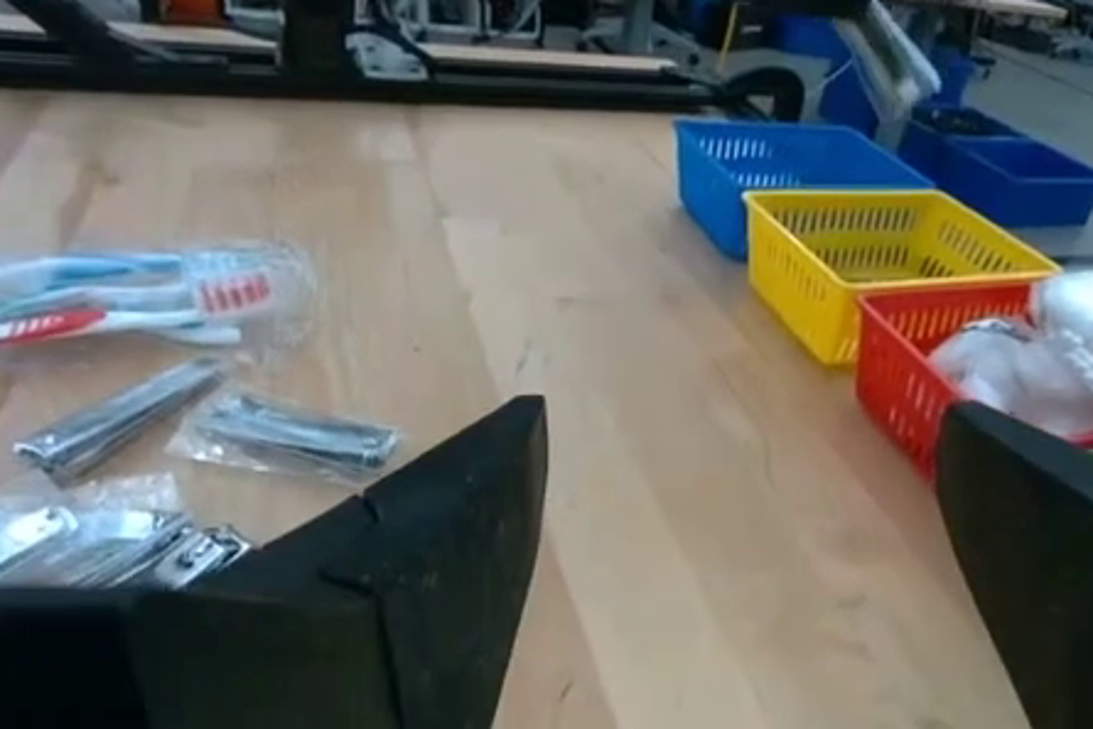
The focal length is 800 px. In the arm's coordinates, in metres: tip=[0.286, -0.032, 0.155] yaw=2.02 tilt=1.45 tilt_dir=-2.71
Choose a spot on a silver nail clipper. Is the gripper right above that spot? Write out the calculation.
Silver nail clipper: at (84, 438)
Spot straight below the gripper: below the image
Error right in the image ≈ -0.200 m
Error up in the image ≈ 0.136 m
Image right, in the arm's axes = (cos(yaw), sin(yaw)) = (cos(2.02), sin(2.02)) = (-0.434, 0.901)
Image up, in the arm's axes = (-sin(yaw), cos(yaw)) = (-0.901, -0.434)
Move = error right · image right + error up · image up = -0.200 · (-0.434, 0.901) + 0.136 · (-0.901, -0.434) = (-0.036, -0.239) m
Goal = tip + move = (0.286, -0.032) + (-0.036, -0.239) = (0.250, -0.271) m
Length of the move = √((-0.036)² + (-0.239)²) = 0.242 m
Lined up (within 0.02 m)? 0.242 ≥ 0.02, so no
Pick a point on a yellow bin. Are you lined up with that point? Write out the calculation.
Yellow bin: at (843, 246)
Spot straight below the gripper: below the image
Error right in the image ≈ 0.123 m
Error up in the image ≈ 0.369 m
Image right, in the arm's axes = (cos(yaw), sin(yaw)) = (cos(2.02), sin(2.02)) = (-0.434, 0.901)
Image up, in the arm's axes = (-sin(yaw), cos(yaw)) = (-0.901, -0.434)
Move = error right · image right + error up · image up = 0.123 · (-0.434, 0.901) + 0.369 · (-0.901, -0.434) = (-0.386, -0.049) m
Goal = tip + move = (0.286, -0.032) + (-0.386, -0.049) = (-0.100, -0.081) m
Length of the move = √((-0.386)² + (-0.049)²) = 0.389 m
Lined up (within 0.02 m)? 0.389 ≥ 0.02, so no
